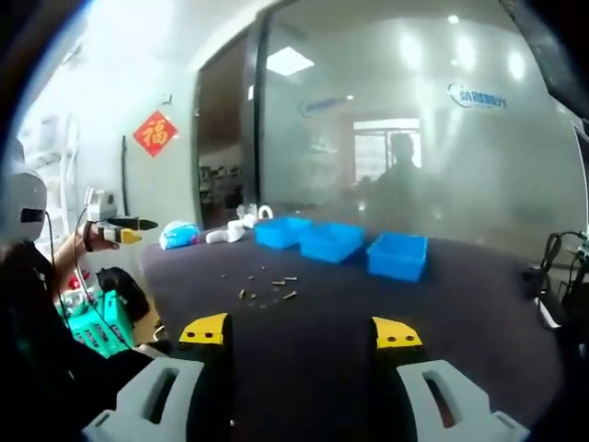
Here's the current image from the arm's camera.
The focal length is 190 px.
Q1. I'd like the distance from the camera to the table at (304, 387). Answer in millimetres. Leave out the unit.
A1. 150

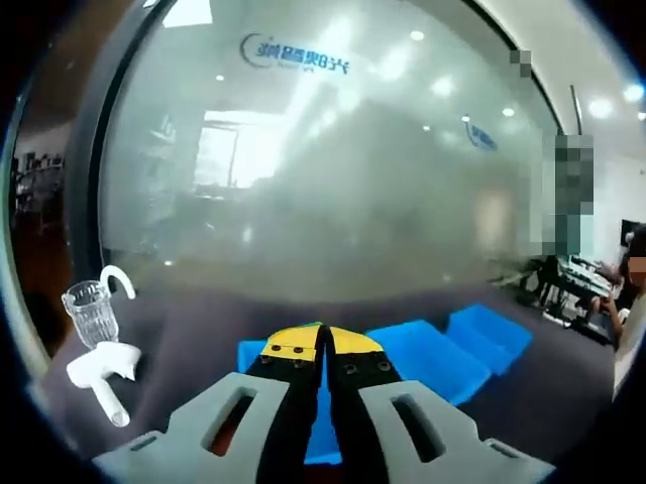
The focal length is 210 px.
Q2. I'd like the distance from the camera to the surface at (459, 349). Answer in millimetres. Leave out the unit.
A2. 234

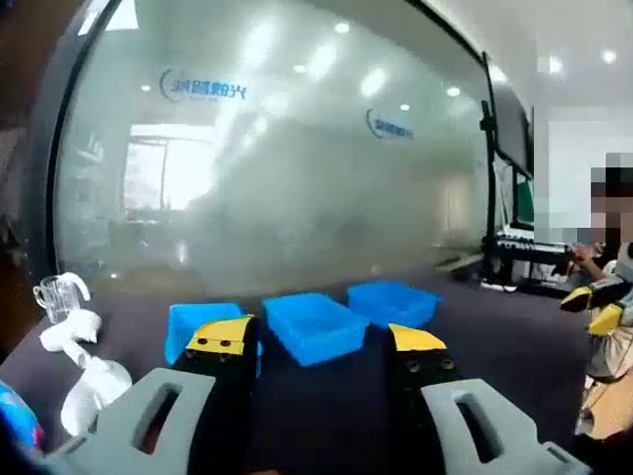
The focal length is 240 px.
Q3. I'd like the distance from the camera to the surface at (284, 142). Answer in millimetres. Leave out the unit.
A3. 608

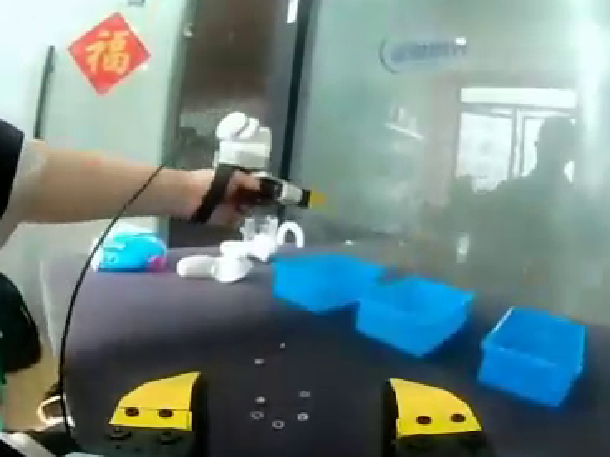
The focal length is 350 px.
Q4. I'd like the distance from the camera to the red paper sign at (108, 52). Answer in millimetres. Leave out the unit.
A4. 1393

